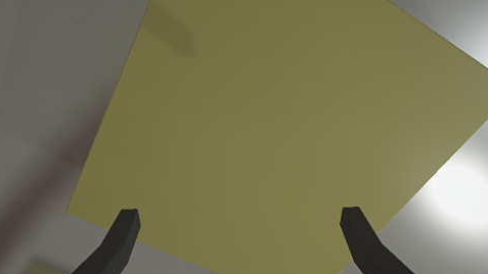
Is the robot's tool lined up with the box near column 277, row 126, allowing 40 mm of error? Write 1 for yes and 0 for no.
1

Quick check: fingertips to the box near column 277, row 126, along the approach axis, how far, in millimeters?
To be level with the box near column 277, row 126, the gripper must still advance 68 mm.

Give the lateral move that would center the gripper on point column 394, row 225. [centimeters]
With respect to the gripper tips, the lateral displacement of point column 394, row 225 is 14.0 cm to the right.

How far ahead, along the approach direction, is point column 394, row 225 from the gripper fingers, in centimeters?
Moving straight along its axis, the tool tip reaches the level of point column 394, row 225 after 12.2 cm.

